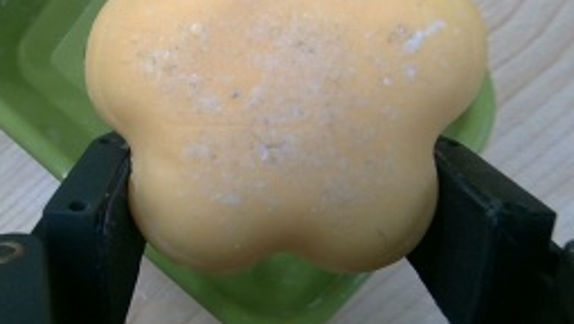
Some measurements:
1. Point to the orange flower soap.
<282, 77>
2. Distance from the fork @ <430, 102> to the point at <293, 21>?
no fork in this image
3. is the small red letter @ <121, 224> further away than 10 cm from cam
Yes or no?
no small red letter in view
